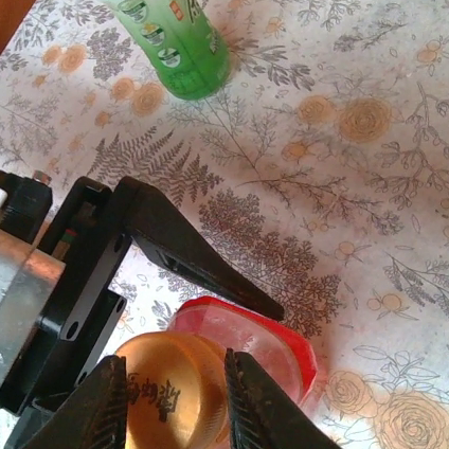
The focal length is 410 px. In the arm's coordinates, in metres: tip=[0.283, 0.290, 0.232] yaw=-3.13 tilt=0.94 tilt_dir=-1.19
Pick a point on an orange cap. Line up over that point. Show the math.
Orange cap: at (167, 401)
Going straight down, the gripper lands at: (177, 373)
Error right in the picture ≈ -0.002 m
Error up in the picture ≈ -0.006 m
Picture right, in the arm's axes = (cos(yaw), sin(yaw)) = (cos(-3.13), sin(-3.13)) = (-1.000, -0.012)
Picture up, in the arm's axes = (-sin(yaw), cos(yaw)) = (0.012, -1.000)
Move = error right × picture right + error up × picture up = -0.002 × (-1.000, -0.012) + (-0.006) × (0.012, -1.000) = (0.002, 0.006) m
Target = tip + move = (0.283, 0.290) + (0.002, 0.006) = (0.285, 0.296) m
Length of the move = √(0.002² + 0.006²) = 0.006 m
Already lined up (within 0.02 m)? 0.006 < 0.02, so yes
